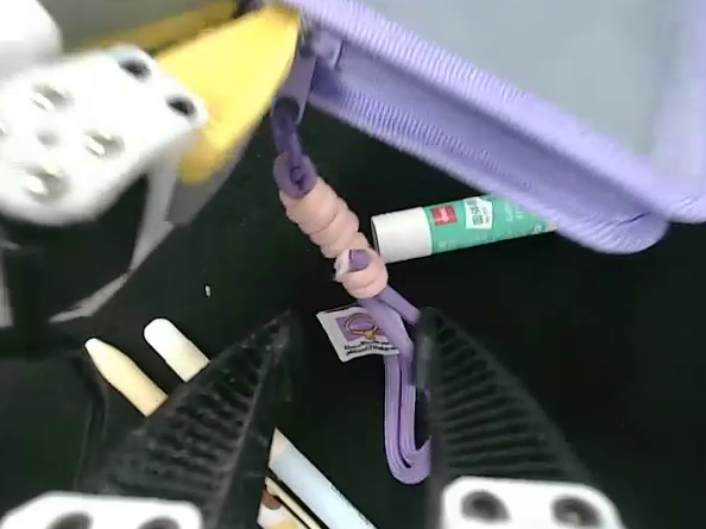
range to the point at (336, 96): 14.3 cm.
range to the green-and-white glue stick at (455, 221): 22.1 cm.
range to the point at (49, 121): 6.9 cm.
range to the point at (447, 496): 7.6 cm.
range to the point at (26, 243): 6.8 cm.
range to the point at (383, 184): 23.9 cm.
